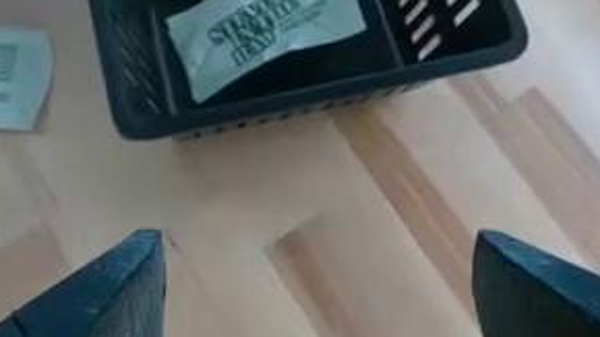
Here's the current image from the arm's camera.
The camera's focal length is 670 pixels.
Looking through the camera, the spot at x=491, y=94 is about 24 centimeters away.
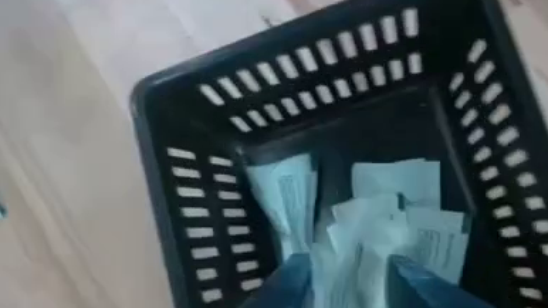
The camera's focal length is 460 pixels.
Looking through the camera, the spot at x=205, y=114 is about 17 centimeters away.
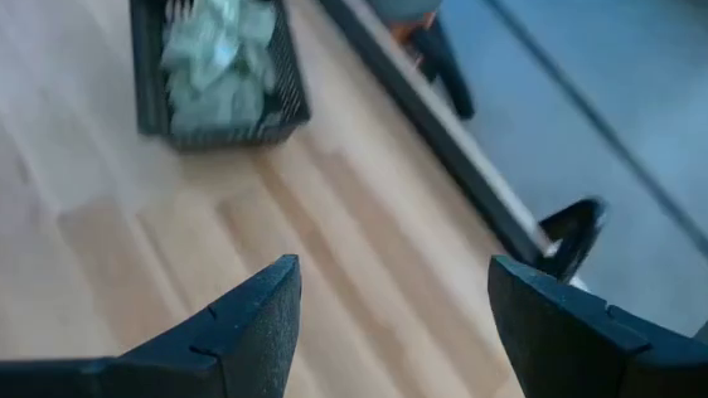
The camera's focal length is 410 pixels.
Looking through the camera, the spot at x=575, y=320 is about 7 centimeters away.
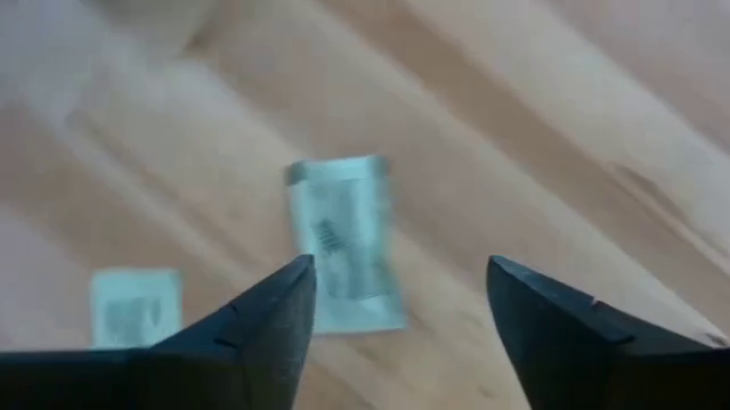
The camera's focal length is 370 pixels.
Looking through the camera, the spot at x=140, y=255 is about 14 centimeters away.
